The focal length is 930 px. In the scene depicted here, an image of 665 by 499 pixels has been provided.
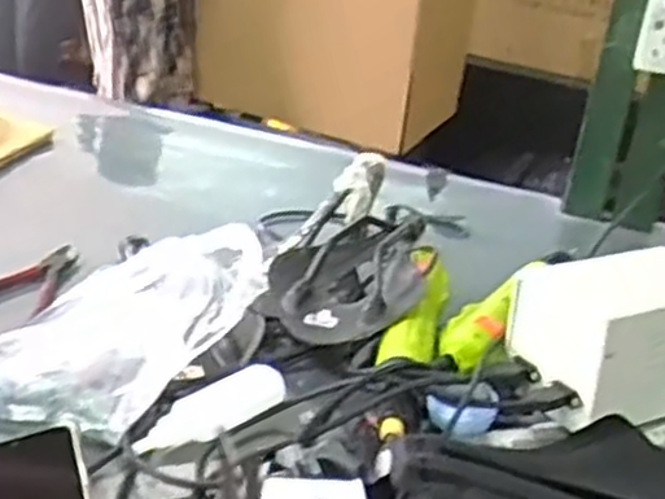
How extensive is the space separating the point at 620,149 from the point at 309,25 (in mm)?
1378

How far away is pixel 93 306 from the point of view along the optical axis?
0.654m

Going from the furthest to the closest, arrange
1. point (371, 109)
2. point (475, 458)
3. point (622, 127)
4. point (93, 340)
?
point (371, 109)
point (622, 127)
point (93, 340)
point (475, 458)

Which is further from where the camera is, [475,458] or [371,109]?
[371,109]

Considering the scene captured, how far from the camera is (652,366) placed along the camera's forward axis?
661 millimetres

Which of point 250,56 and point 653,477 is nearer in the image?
point 653,477

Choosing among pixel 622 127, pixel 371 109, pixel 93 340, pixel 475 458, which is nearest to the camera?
pixel 475 458

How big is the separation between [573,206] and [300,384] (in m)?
0.451

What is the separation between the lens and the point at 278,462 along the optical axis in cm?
59.1

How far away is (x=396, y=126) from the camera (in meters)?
2.190

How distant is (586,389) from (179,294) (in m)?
0.286

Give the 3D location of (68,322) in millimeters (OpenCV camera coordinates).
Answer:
(-189, 52, 656)

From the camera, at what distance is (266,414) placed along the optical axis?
2.170 ft

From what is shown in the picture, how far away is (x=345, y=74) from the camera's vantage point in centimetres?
225.1

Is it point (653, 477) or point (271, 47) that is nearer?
point (653, 477)

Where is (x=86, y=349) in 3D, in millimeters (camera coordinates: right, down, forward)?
(-174, 70, 649)

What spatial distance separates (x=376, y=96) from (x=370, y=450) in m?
1.682

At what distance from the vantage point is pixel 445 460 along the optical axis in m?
0.569

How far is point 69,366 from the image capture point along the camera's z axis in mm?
647

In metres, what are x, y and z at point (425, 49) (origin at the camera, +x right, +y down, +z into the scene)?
(0.212, -0.458, 2.129)

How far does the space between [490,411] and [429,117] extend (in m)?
1.705

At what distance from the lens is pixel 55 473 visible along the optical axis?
553 mm

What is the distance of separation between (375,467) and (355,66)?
1.727m
